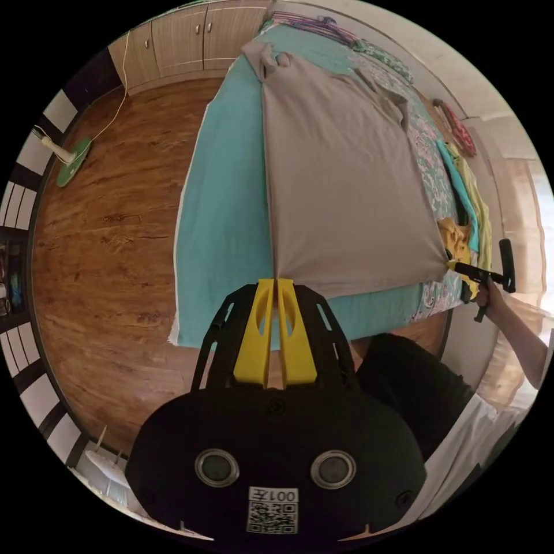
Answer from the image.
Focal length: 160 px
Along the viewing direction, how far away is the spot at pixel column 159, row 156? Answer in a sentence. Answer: The distance between the camera and the spot at pixel column 159, row 156 comes out to 56.2 cm.
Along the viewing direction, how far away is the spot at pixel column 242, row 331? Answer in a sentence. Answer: The distance between the camera and the spot at pixel column 242, row 331 comes out to 8.0 cm.
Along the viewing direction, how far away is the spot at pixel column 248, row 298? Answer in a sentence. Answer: The distance between the camera and the spot at pixel column 248, row 298 comes out to 10.0 cm.
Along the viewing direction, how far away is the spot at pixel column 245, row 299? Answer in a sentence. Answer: The distance between the camera and the spot at pixel column 245, row 299 comes out to 9.9 cm.
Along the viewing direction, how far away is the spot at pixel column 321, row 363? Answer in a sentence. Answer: The distance between the camera and the spot at pixel column 321, row 363 comes out to 6.6 cm.
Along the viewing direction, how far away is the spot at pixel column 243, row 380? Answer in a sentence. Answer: The distance between the camera and the spot at pixel column 243, row 380 comes out to 6.0 cm.
